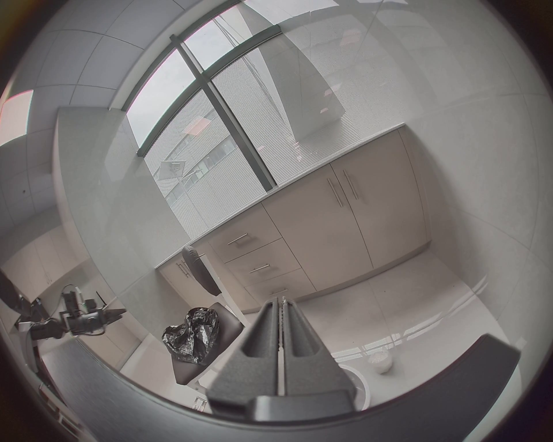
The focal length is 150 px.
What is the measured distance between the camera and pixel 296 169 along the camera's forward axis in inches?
44.55

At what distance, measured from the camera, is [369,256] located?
2.412ft

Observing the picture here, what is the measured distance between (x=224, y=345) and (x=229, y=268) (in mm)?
527

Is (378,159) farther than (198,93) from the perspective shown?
No

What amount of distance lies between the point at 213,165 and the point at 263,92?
73.9 cm

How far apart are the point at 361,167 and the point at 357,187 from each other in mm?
94

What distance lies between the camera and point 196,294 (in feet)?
3.759

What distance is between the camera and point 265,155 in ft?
3.708

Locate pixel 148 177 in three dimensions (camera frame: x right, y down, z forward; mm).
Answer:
(-1514, -521, 1374)

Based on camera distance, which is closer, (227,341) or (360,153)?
(227,341)

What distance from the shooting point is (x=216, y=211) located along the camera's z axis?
4.604ft

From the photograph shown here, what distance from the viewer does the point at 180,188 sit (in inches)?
54.84

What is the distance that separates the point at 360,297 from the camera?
77.4cm

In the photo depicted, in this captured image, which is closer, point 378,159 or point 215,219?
point 378,159

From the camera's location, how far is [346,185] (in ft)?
2.067

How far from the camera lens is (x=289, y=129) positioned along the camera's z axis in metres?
1.021

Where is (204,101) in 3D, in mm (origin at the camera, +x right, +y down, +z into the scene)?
(-640, -1074, 1015)

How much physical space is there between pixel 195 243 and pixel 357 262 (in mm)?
1025

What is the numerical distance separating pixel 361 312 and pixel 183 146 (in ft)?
6.353

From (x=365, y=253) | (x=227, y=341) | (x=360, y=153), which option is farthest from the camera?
(x=365, y=253)

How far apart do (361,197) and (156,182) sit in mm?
2019

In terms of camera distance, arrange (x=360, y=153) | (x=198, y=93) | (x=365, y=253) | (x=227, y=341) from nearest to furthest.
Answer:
(x=227, y=341) < (x=360, y=153) < (x=365, y=253) < (x=198, y=93)

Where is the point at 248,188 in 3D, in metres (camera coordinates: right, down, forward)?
(-0.240, -0.281, 1.243)
